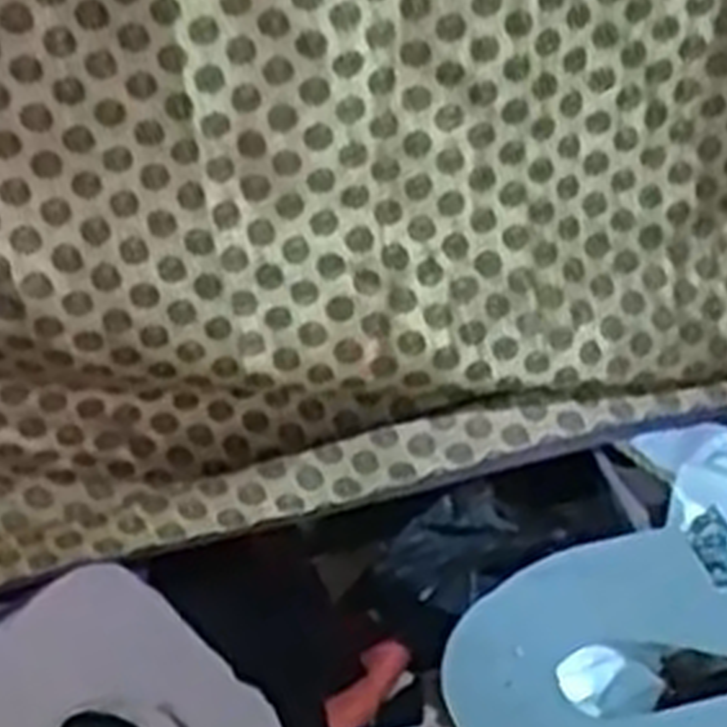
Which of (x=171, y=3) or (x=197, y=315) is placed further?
(x=197, y=315)

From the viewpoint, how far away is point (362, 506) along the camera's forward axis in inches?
35.55

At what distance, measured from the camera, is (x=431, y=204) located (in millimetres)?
849

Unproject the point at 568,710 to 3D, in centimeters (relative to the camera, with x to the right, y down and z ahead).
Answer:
(10.8, 18.3, 78.1)

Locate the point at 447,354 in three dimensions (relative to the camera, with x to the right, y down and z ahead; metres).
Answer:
(0.048, -0.005, 0.875)

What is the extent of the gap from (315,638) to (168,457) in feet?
0.477

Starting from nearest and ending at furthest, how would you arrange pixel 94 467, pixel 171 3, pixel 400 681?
pixel 171 3 → pixel 400 681 → pixel 94 467

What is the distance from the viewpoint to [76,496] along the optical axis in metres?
0.935

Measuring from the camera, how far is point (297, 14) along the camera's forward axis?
76.1 centimetres

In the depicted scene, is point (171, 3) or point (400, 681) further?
point (400, 681)

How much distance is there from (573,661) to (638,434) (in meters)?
0.192

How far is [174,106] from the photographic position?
30.38 inches

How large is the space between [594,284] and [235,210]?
0.728 ft

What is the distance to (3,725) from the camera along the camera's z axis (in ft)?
2.536

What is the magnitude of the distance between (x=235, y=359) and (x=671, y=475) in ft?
0.914

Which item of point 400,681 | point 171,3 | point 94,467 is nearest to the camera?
point 171,3

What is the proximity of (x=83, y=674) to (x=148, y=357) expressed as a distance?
0.581 ft

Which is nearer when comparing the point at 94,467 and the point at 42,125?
the point at 42,125

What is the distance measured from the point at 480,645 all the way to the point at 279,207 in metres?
0.259

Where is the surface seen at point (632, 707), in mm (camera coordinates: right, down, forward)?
(144, 184, 791)

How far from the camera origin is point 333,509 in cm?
90.1

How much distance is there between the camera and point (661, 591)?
83.4cm

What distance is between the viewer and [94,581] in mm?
838
